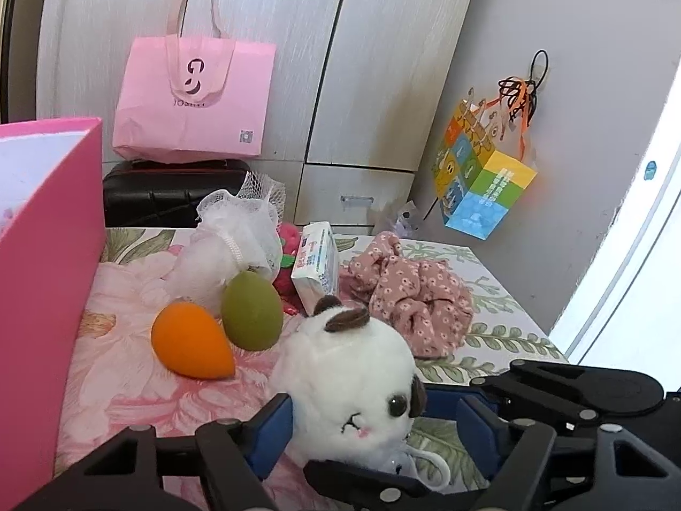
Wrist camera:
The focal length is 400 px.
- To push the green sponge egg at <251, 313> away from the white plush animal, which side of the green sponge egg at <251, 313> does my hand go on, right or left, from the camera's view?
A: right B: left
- A
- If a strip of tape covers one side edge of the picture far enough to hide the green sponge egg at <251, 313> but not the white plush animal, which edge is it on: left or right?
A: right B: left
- B
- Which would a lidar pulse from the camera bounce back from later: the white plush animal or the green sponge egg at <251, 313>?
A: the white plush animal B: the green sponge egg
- B
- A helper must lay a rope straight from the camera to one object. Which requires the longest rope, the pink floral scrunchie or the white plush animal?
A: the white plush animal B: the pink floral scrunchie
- B
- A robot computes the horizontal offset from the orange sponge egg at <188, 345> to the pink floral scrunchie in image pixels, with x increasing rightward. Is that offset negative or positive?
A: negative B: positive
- B
